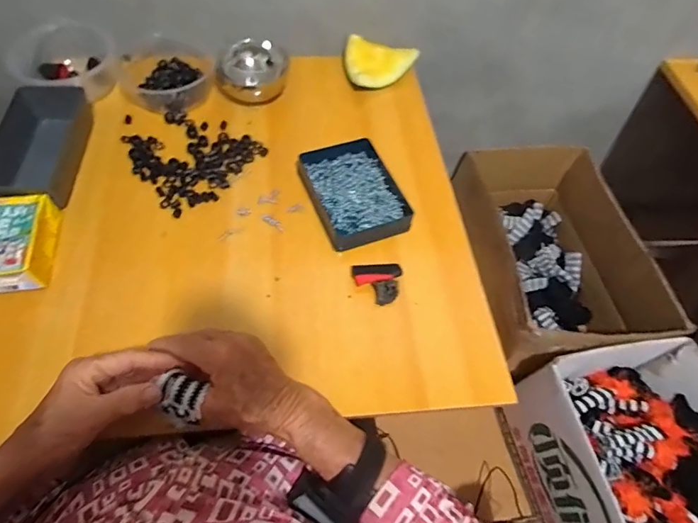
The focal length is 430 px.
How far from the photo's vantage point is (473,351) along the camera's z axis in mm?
466

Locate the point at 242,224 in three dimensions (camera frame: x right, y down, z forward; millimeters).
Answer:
(-135, -47, 533)

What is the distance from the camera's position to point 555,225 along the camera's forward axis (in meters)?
1.130

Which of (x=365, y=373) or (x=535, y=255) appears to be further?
(x=535, y=255)

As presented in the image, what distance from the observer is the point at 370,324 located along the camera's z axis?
0.486m

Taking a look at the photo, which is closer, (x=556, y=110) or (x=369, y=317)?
(x=369, y=317)

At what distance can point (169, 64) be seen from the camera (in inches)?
26.02

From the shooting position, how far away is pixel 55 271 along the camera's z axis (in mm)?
469

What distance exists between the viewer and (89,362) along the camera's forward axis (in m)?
0.342

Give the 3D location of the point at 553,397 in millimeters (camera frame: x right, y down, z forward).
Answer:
(344, 229, 740)

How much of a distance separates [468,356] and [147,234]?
15.57 inches

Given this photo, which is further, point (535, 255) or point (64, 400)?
point (535, 255)

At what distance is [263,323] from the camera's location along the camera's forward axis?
47.7 centimetres

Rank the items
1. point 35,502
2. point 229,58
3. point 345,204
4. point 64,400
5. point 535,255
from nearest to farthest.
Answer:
point 64,400 → point 35,502 → point 345,204 → point 229,58 → point 535,255

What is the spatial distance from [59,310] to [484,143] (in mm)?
869

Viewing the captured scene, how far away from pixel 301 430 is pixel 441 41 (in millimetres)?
684

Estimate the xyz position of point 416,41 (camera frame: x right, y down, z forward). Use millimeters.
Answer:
(116, -382, 744)

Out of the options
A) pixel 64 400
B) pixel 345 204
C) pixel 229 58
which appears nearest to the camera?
pixel 64 400

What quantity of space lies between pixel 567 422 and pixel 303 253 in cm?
52.2

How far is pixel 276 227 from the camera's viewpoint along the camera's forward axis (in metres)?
0.536

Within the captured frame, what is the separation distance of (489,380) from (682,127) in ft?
2.951

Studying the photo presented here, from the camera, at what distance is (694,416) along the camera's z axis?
2.408ft

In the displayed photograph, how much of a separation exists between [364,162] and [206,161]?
0.719 ft
